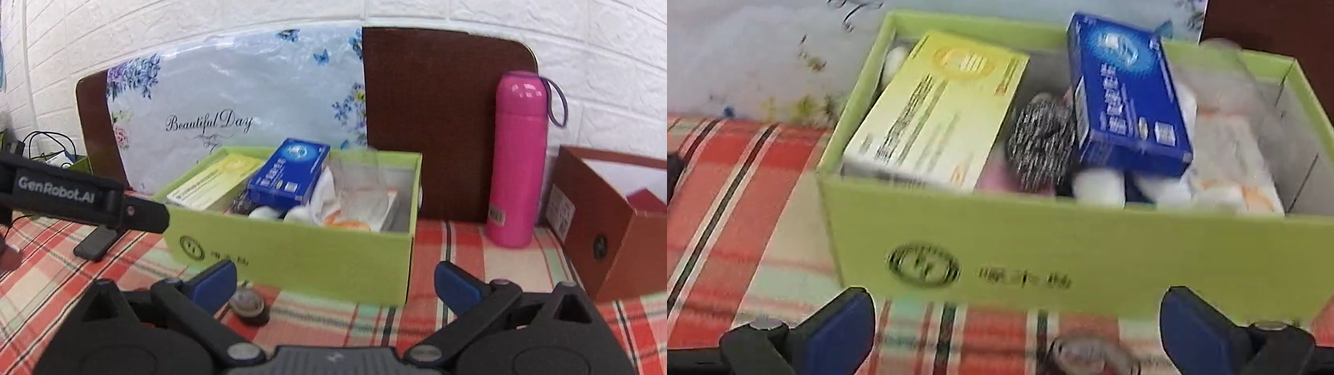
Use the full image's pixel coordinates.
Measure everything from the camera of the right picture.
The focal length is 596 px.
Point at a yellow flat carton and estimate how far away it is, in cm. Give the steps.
Location: (937, 110)
Opposite edges: (883, 90), (997, 138)
Apparent size = sqrt((997 - 883)**2 + (138 - 90)**2) = 124 px
Physical size ~ 6.7 cm
Distance = focal length * physical size / apparent size = 596 * 6.7 / 124 = 32.2 cm
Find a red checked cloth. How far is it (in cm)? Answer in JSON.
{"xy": [722, 219], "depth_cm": 33.7}
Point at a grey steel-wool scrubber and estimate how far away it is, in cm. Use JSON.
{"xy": [1039, 135], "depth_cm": 30.4}
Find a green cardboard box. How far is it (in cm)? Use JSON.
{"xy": [1105, 259], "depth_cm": 28.0}
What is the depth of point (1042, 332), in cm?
30.3
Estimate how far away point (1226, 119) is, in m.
0.404
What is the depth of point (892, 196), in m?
0.258
